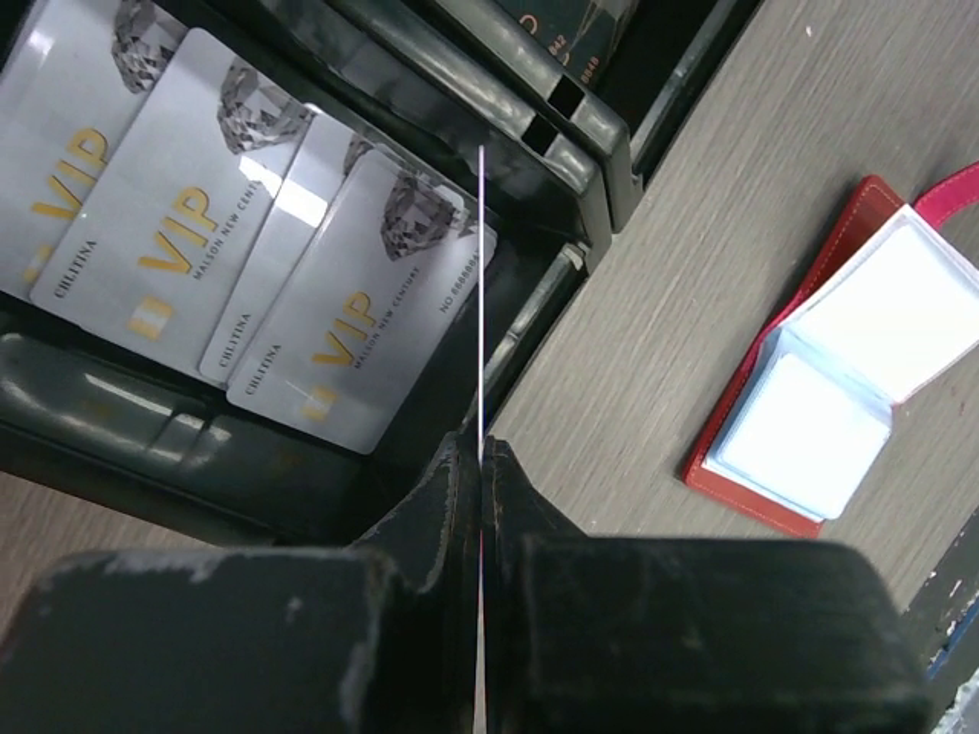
Input: Suppose the whitish credit card seen at (364,309) stays put and the pale credit card seen at (86,61) gets nudged toward it. Seen from the camera, does the pale credit card seen at (86,61) slide left or right?
Output: right
Input: If the whitish credit card seen at (364,309) stays put and the pale credit card seen at (86,61) is nudged so they touch, which way is the pale credit card seen at (86,61) nudged, left or right, as the camera sees it?
Output: right
Input: If the photo is trimmed a little at a time from the bottom, which of the pale credit card seen at (86,61) or the whitish credit card seen at (364,309) gets cut off first?
Output: the whitish credit card
